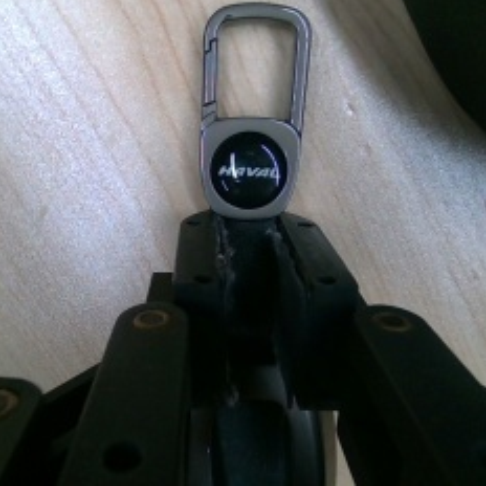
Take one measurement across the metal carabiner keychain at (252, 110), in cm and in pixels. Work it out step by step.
Real size ≈ 2.1 cm
Endpoints: (202, 109), (302, 112)
Apparent size = √((302 − 202)² + (112 − 109)²) = 100 px
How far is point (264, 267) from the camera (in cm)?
8.6
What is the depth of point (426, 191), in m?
0.103
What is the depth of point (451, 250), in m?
0.107
